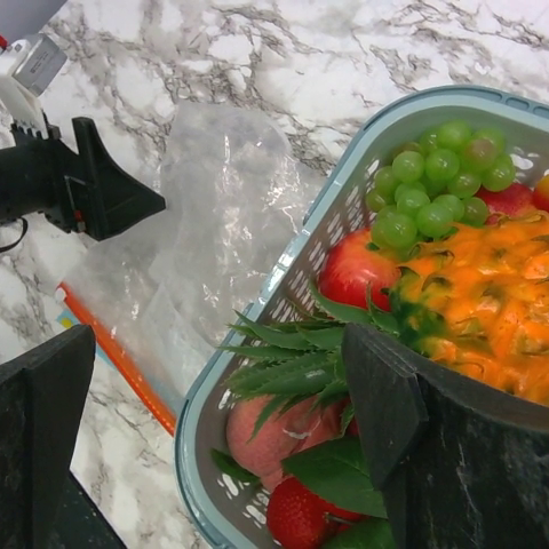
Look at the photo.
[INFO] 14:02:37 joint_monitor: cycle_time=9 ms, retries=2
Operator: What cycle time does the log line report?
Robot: The log line reports a cycle time of 9 ms.
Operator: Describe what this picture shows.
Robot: A blue-rimmed basket of fruit sits on a marbled surface beside a clear plastic bag, with black gripper parts around the edges of the view.
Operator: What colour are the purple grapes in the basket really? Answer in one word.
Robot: Green
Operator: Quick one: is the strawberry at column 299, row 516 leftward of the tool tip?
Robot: No.
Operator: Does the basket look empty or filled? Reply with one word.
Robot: Filled
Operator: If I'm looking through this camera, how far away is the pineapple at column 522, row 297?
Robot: About 6.9 inches.
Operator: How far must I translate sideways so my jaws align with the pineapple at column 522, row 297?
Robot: 4.7 inches right.
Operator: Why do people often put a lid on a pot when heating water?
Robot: A lid traps heat and steam, so the water boils sooner.
